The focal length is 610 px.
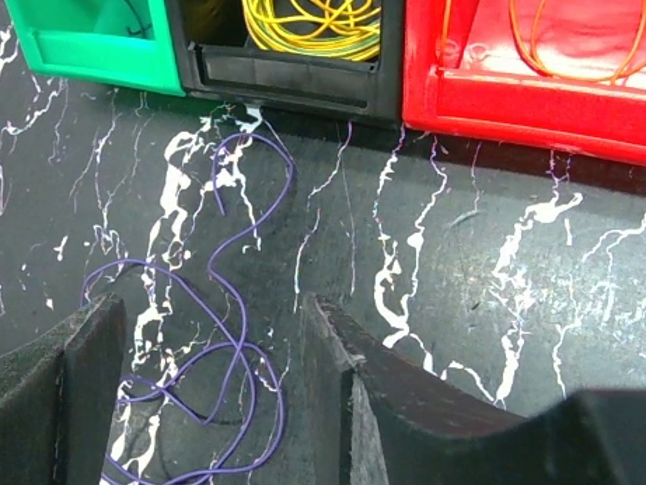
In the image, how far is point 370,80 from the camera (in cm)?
26.8

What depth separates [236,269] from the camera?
0.317 m

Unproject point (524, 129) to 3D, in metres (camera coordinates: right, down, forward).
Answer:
(0.079, -0.045, 0.254)

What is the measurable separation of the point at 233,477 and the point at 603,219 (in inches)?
7.97

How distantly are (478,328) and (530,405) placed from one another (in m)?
0.036

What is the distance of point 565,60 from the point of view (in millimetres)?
287

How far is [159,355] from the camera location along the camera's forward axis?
32.0 cm

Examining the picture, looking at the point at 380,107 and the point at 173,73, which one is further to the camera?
the point at 173,73

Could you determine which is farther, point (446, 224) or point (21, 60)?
point (21, 60)

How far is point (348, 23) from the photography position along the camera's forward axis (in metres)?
0.320

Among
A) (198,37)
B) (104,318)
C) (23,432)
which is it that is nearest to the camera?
(23,432)

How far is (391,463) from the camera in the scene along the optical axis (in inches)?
2.57

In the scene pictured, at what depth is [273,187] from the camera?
0.322 m

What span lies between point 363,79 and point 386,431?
22.3 centimetres

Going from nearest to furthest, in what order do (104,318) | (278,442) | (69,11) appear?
(104,318) < (278,442) < (69,11)

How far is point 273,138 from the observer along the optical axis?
1.079ft

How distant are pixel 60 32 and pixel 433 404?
342 millimetres

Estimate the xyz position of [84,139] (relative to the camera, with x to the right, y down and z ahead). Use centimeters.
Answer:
(-15.3, -6.6, 37.3)

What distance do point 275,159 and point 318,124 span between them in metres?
0.029

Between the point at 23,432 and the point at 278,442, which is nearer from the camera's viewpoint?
the point at 23,432

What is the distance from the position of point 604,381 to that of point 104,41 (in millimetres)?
295

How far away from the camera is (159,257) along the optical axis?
335mm

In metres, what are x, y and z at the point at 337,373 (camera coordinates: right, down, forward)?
(0.002, 0.020, 0.096)
